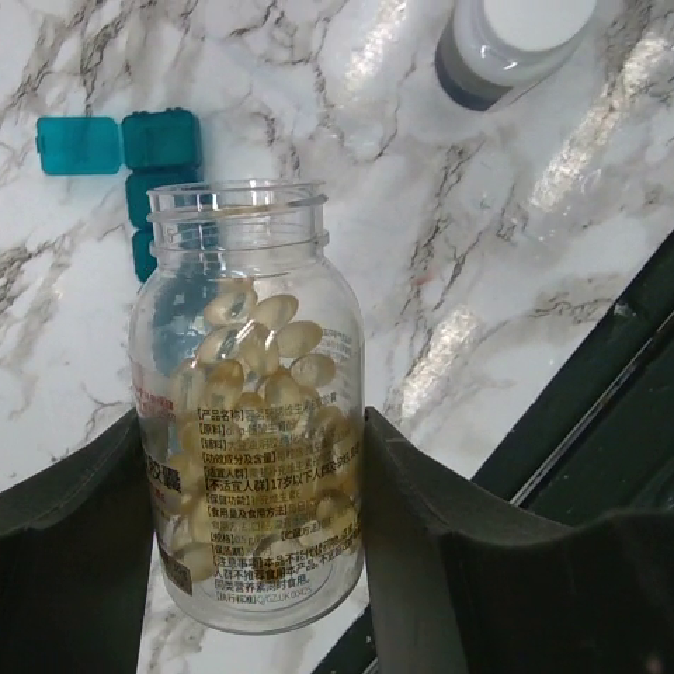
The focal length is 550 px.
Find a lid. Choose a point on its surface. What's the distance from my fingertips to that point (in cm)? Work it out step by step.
Where the fingertips would meet: at (262, 413), depth ≈ 14.9 cm
Lid: at (524, 24), depth ≈ 19.0 cm
Ahead = object depth − fingertip depth = 19.0 − 14.9 = 4.1 cm
Right of the fingertips ≈ 9.0 cm
Down from the fingertips ≈ -13.0 cm
Distance = √(ahead² + right² + down²) = √(4.1² + 9.0² + (-13.0)²) = 16.3 cm
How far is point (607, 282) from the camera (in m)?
0.29
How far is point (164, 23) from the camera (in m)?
0.29
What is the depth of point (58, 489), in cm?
8.6
